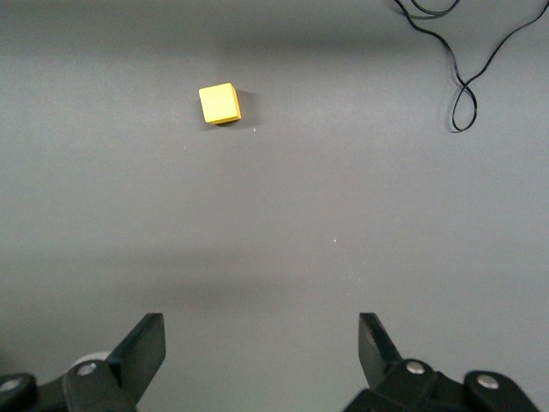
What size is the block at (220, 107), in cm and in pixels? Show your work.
Real size ≈ 5.4 cm
Edges: (216, 86), (224, 122)
Size in the image = sqrt((224 - 216)^2 + (122 - 86)^2) = 37 px
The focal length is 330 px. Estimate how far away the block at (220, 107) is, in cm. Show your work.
Depth = focal length * real size / size in the image = 330 * 5.4 / 37 = 48.2 cm
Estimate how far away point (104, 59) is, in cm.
54.1
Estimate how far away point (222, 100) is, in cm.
50.2
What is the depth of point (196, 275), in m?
0.595
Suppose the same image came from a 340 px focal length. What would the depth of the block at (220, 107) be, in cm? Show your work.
Depth = focal length * real size / size in the image = 340 * 5.4 / 37 = 49.6 cm
